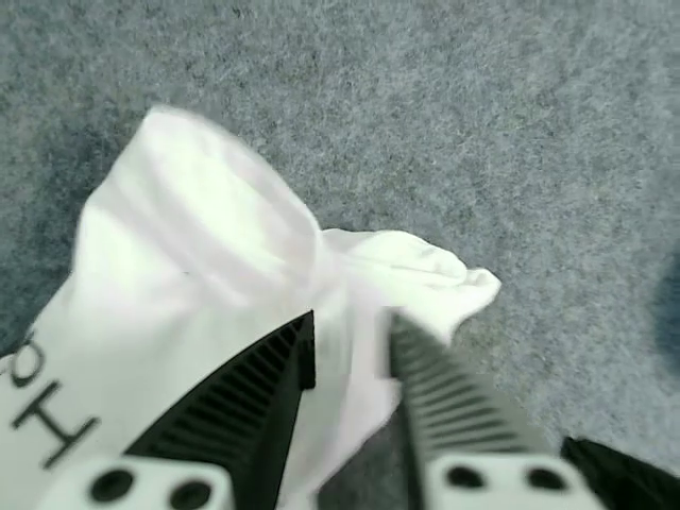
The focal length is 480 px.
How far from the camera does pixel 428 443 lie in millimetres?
84

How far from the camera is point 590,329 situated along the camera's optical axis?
8.25 inches

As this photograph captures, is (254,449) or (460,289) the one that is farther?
(460,289)

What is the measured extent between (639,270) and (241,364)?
0.18m

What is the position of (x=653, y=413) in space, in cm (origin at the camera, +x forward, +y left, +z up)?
(21.2, -13.9, -7.0)

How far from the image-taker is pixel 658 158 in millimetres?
211

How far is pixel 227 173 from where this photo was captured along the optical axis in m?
0.16

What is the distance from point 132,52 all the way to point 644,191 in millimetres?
219

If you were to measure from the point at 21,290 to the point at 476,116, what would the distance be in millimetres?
190

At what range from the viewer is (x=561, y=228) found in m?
0.21

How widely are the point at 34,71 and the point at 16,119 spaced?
0.062ft

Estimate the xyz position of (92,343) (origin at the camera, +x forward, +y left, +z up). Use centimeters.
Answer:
(15.0, 7.7, -2.7)

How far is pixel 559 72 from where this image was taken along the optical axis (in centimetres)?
20.7

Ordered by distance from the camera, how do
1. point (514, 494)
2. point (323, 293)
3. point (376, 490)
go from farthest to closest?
point (376, 490)
point (323, 293)
point (514, 494)

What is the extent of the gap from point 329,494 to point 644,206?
182mm

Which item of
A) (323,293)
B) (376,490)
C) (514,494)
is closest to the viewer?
(514,494)

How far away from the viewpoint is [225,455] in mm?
82

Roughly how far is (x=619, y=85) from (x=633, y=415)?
0.474ft

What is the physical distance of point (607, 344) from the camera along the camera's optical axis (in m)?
0.21

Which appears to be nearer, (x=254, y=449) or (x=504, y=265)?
(x=254, y=449)

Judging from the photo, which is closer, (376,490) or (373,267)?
(373,267)

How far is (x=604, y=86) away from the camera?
20.9 centimetres

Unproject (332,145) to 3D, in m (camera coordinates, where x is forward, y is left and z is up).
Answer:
(0.196, 0.003, 0.045)
